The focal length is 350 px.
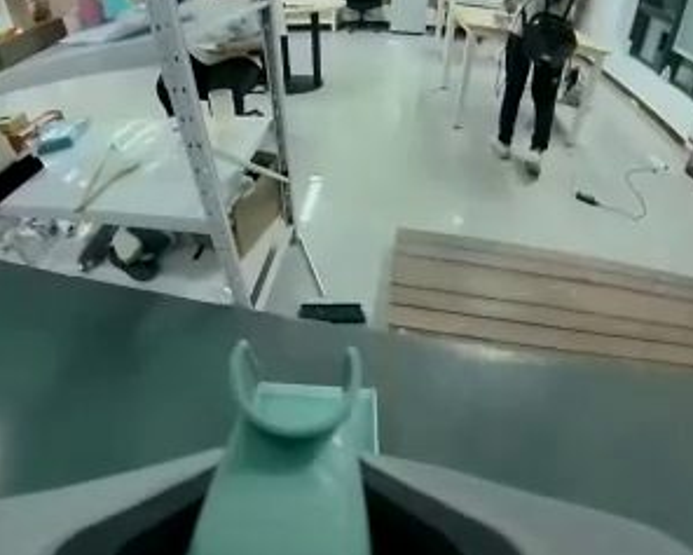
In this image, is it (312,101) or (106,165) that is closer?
(106,165)

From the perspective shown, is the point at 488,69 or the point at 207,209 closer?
the point at 207,209

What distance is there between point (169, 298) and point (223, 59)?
140.2 centimetres

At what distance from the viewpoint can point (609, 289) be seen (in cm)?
139.3

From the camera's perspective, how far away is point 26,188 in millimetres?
939

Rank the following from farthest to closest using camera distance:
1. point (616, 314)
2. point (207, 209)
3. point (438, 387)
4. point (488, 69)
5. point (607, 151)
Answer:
point (488, 69), point (607, 151), point (616, 314), point (438, 387), point (207, 209)

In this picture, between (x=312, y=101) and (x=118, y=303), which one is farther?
(x=312, y=101)

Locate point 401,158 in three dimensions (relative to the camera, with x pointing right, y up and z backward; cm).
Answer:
(37.1, 78.1, -227.1)

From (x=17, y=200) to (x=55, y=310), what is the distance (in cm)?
41.4

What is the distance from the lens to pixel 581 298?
1342 mm

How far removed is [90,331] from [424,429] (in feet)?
3.40

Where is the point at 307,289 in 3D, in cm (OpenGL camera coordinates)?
(-16.4, -5.1, -150.0)

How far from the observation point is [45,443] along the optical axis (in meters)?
0.70

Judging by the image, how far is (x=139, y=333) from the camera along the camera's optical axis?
3.148ft

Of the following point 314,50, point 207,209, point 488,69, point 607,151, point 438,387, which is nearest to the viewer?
point 207,209

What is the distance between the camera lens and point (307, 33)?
4.54 m

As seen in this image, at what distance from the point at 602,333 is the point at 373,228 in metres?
1.11

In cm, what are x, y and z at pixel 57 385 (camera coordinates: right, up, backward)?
(-84.2, -32.5, -81.4)

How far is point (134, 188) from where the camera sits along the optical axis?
92.0cm

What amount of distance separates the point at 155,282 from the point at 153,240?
181 millimetres

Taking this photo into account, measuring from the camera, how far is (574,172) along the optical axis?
227.6 cm

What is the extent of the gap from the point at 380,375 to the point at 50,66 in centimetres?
108.5

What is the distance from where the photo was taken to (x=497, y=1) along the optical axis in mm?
3229
